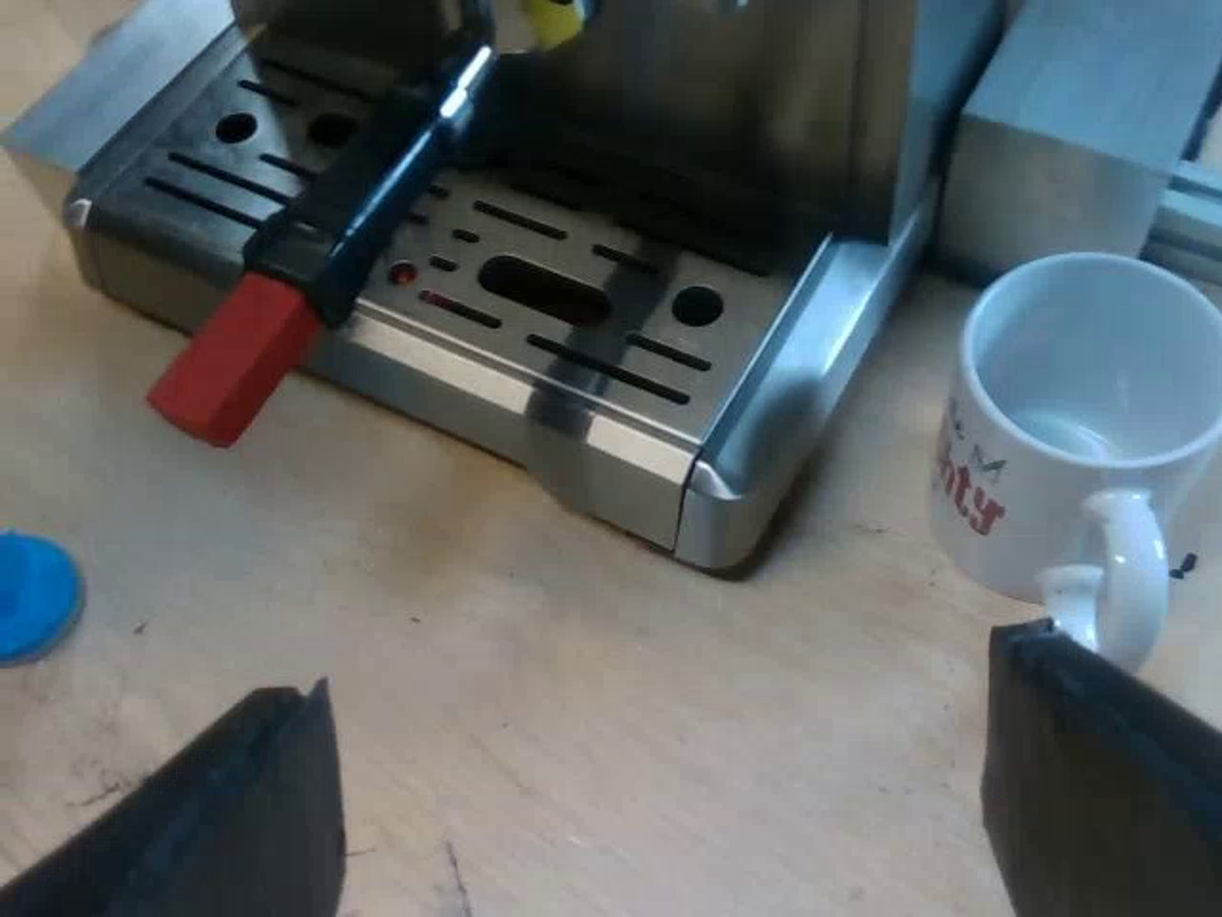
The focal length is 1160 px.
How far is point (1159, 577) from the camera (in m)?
0.331
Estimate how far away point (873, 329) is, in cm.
45.1
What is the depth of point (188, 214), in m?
0.475
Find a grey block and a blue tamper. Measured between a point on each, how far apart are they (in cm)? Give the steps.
Grey block: at (1070, 134), depth ≈ 41.9 cm
Blue tamper: at (31, 593), depth ≈ 43.4 cm
Gap across the image ≈ 41.2 cm
Depth gap = 43.4 − 41.9 = 1.5 cm
Distance = √(gap across the image² + depth gap²) = √(41.2² + 1.5²) = 41.2 cm
